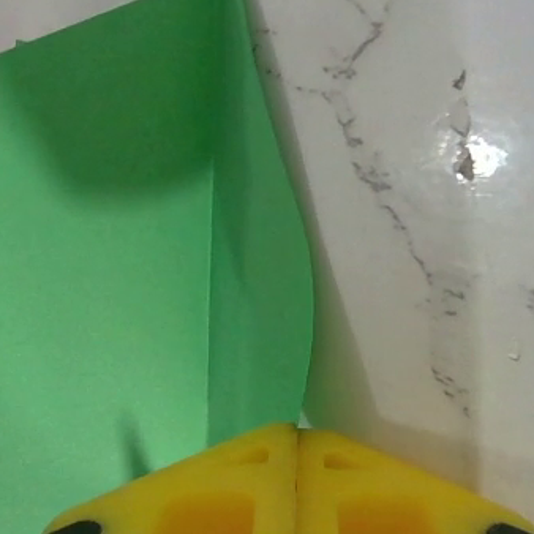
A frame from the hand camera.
Q: The paper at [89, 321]: lateral and vertical shift needed to align the TCP? A rough figure will do. Say it as you would aloud.
A: left: thirty-five millimetres, then up: twelve millimetres
